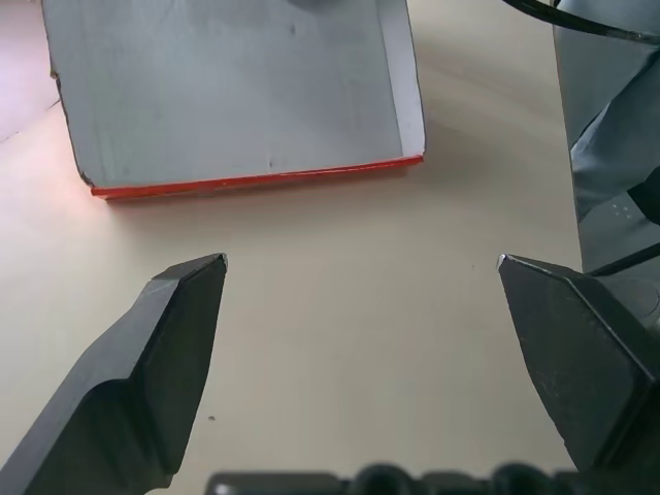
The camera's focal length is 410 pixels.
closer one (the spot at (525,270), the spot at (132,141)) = spot at (525,270)
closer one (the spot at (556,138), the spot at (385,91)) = spot at (385,91)
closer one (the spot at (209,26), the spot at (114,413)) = spot at (114,413)
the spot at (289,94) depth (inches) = 9.6
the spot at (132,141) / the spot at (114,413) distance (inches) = 7.4
